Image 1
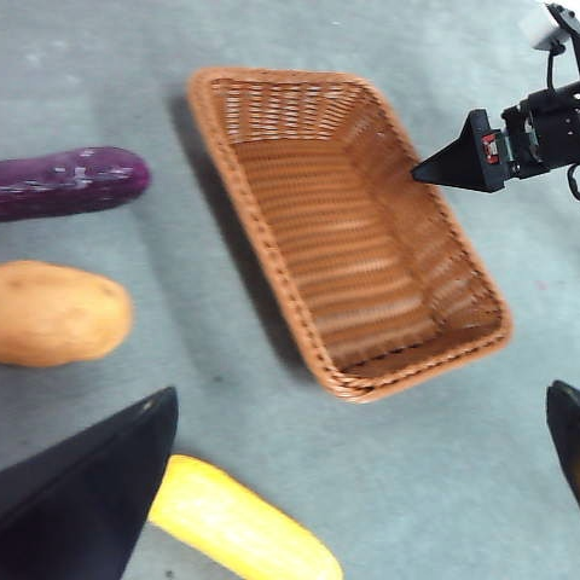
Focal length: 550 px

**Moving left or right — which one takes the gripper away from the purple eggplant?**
right

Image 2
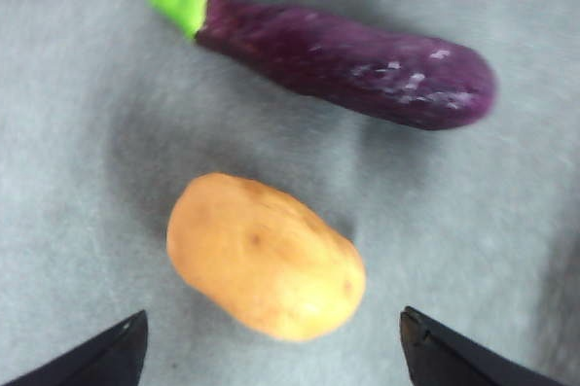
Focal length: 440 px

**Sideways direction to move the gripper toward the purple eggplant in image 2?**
right

